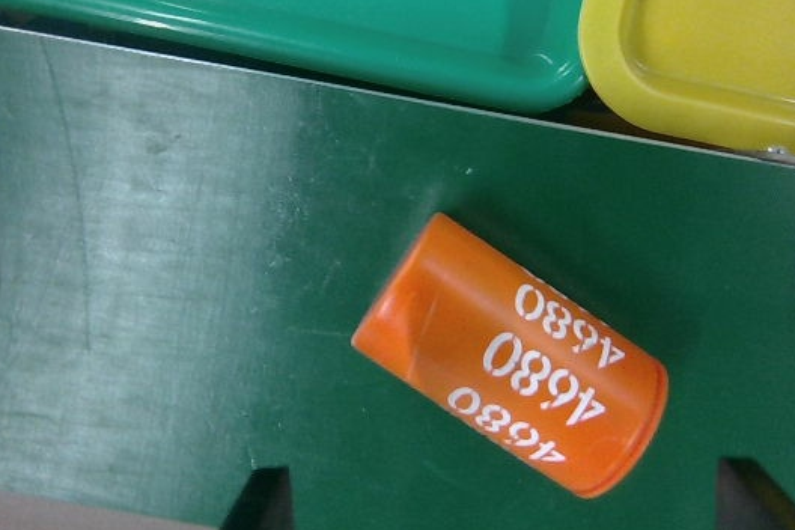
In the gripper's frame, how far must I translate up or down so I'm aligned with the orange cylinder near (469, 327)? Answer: Up: 1.1 in
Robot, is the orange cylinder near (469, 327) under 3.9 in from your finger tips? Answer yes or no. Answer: Yes
